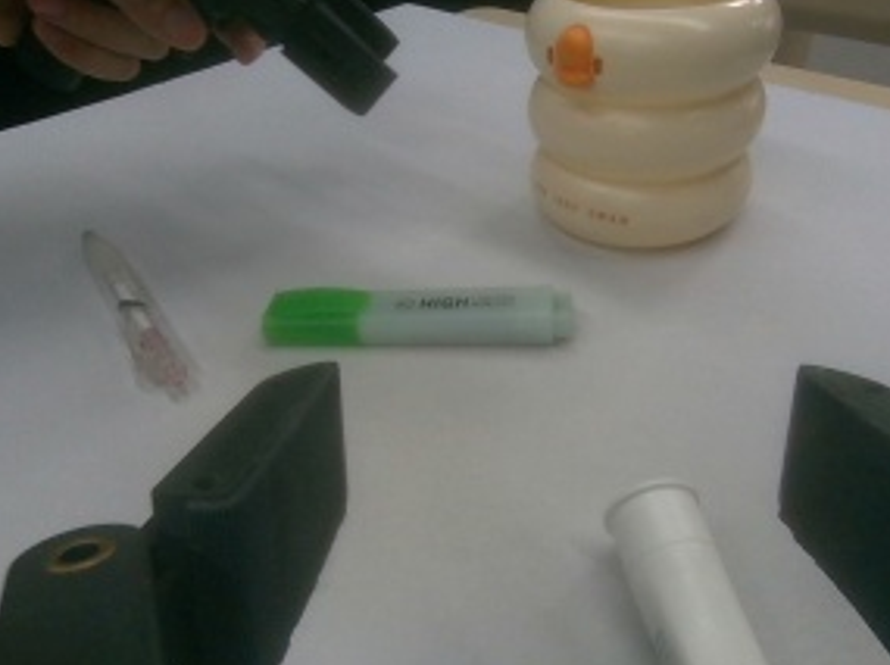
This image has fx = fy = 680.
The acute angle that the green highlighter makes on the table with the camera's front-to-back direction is 77 deg.
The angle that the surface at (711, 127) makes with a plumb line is 13 deg.
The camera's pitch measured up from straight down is 51 deg.
